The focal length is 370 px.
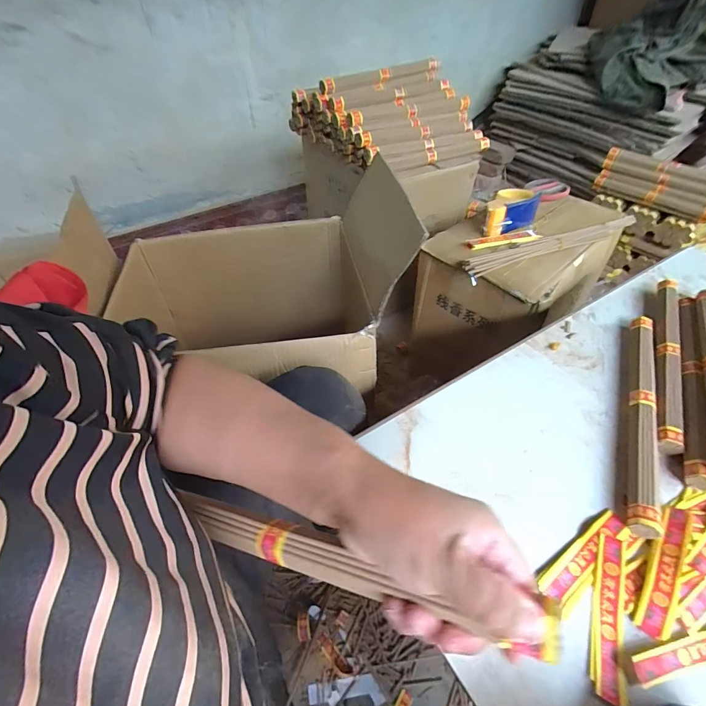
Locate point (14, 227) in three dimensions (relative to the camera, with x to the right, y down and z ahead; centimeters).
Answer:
(-95.6, -35.3, 104.8)

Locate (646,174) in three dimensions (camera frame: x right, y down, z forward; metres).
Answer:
(0.842, -0.510, 1.059)

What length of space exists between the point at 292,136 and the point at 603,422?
1.22 metres

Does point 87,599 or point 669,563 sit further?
point 669,563

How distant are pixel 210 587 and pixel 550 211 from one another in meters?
0.94

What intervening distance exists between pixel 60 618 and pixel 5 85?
53.82 inches

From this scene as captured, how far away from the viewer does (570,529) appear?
1.170 ft

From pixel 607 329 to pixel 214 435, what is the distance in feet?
1.86

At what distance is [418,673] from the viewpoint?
608 mm

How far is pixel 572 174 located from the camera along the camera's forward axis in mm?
1604

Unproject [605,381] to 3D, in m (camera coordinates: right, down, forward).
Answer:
(0.331, 0.038, 0.480)

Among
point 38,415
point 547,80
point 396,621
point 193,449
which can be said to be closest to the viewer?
point 38,415

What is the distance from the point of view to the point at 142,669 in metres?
0.15

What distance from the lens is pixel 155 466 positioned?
236mm

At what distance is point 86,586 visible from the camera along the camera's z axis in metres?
0.14

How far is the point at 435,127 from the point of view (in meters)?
0.91

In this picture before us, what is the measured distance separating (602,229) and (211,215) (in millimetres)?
1174

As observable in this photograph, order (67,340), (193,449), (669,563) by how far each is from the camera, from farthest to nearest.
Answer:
(669,563) → (193,449) → (67,340)

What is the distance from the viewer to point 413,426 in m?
0.43

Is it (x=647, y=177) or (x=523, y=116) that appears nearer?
(x=647, y=177)

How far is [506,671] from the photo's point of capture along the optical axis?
0.944ft

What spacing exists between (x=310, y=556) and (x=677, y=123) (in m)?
1.85
